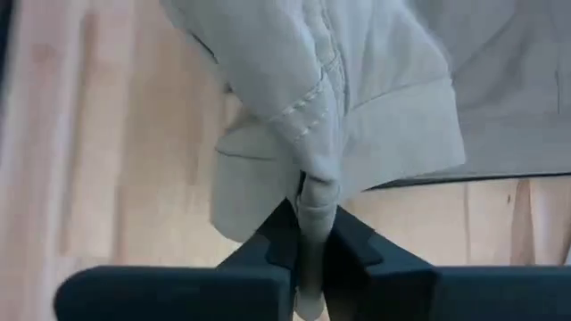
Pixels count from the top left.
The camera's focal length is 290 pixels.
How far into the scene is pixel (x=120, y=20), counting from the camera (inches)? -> 10.1in
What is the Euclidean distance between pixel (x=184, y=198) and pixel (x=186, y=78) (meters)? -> 0.103m
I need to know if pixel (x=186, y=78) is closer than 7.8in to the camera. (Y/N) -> N
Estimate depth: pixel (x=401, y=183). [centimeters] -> 22.6cm
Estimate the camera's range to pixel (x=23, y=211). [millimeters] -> 240mm
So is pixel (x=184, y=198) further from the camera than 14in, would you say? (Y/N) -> N
